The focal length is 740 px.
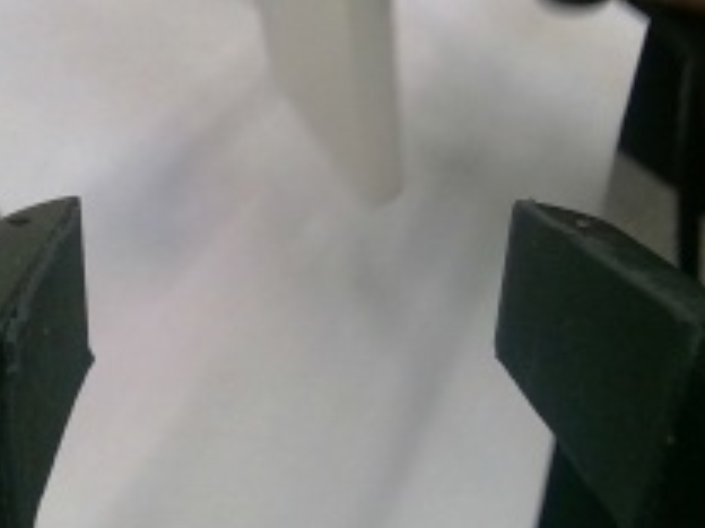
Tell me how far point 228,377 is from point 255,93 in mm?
129

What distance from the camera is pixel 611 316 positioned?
0.294 ft

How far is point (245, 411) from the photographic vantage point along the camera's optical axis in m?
0.22

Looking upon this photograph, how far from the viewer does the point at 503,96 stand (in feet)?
1.27

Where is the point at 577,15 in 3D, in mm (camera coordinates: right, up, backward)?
(135, 153, -477)

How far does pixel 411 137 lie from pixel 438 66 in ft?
0.20

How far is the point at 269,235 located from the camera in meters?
0.26

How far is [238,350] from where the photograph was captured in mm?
230

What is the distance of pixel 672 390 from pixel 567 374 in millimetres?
19

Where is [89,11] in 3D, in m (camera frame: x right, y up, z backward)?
(-0.105, 0.101, -0.278)

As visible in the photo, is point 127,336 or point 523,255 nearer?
point 523,255

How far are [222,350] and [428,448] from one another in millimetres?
75

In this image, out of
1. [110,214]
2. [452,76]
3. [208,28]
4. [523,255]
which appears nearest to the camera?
[523,255]

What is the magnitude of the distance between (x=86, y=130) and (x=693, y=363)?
0.712 ft

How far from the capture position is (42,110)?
241 millimetres

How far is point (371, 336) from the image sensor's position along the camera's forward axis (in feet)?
0.86

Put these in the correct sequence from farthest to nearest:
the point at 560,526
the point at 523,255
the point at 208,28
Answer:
1. the point at 208,28
2. the point at 560,526
3. the point at 523,255

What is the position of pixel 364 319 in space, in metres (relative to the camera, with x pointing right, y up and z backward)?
(0.003, -0.019, -0.263)

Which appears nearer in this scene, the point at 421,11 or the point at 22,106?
the point at 22,106

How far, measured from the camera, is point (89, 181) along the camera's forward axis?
235mm

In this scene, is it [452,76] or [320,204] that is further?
[452,76]

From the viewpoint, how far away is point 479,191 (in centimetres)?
33.6

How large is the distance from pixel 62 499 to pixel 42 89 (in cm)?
14.4
